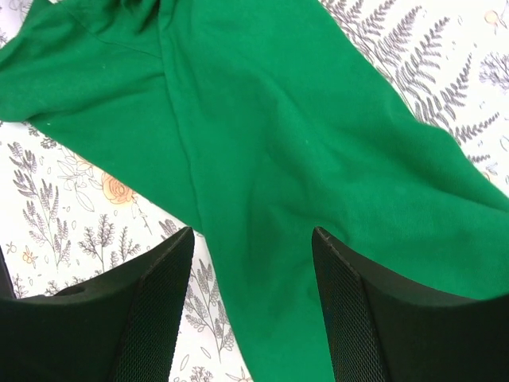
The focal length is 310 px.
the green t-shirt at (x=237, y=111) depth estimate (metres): 0.208
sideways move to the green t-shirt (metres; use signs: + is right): -0.011
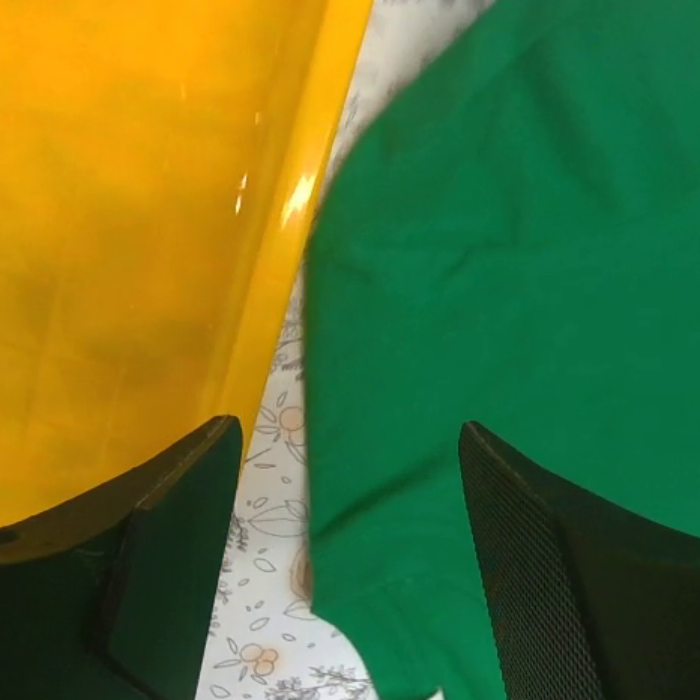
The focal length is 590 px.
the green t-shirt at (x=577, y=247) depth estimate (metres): 0.242
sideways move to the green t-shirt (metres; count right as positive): +0.094
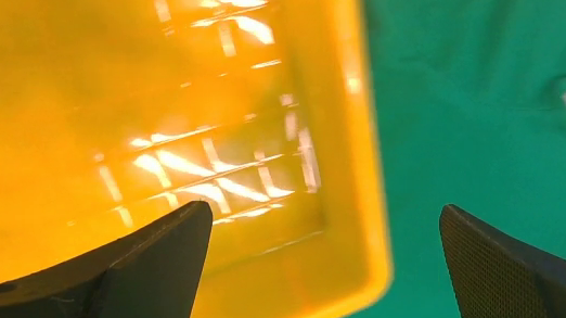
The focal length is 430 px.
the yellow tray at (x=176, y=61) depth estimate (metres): 0.212
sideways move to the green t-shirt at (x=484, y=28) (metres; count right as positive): +0.103
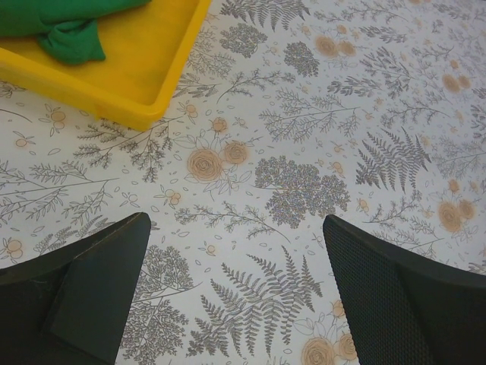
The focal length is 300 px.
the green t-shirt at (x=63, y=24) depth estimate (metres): 0.302
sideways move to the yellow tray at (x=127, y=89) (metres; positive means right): -0.123
